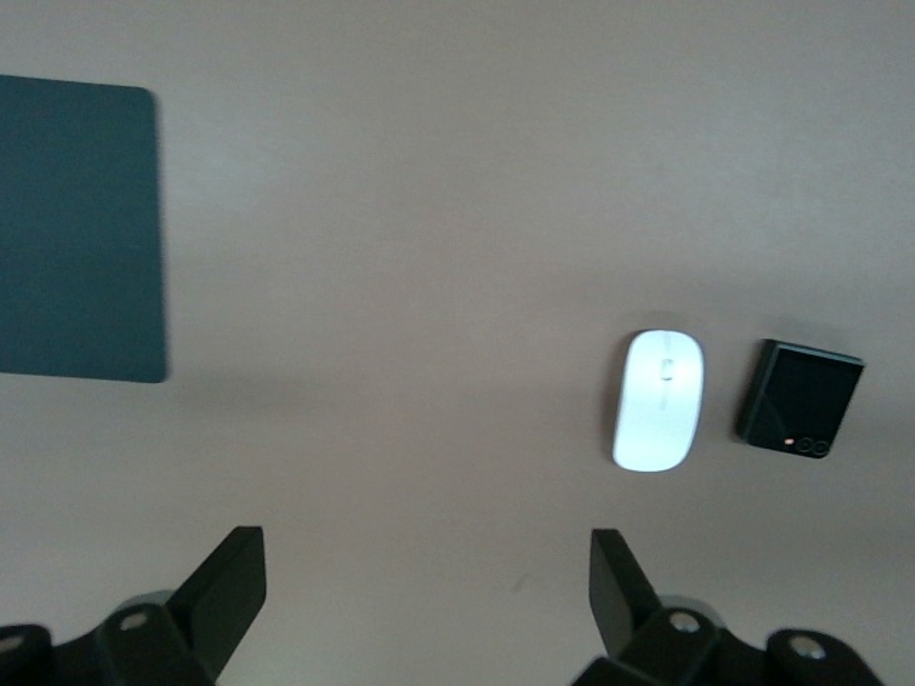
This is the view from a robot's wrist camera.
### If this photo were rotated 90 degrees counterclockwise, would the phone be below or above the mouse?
above

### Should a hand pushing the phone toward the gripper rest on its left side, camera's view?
no

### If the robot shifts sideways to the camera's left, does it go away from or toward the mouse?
away from

